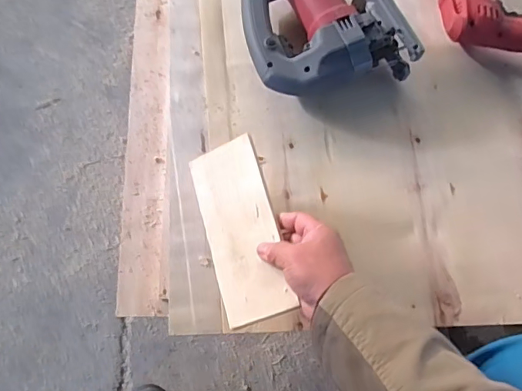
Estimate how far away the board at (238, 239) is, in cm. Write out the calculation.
Edge pixels: (220, 146), (264, 320)
Physical size ≈ 21.5 cm
Size in the image = √((264 - 220)² + (320 - 146)²) = 179 px
Focal length ≈ 460 px
Depth = focal length × physical size / size in the image = 460 × 21.5 / 179 = 55.3 cm
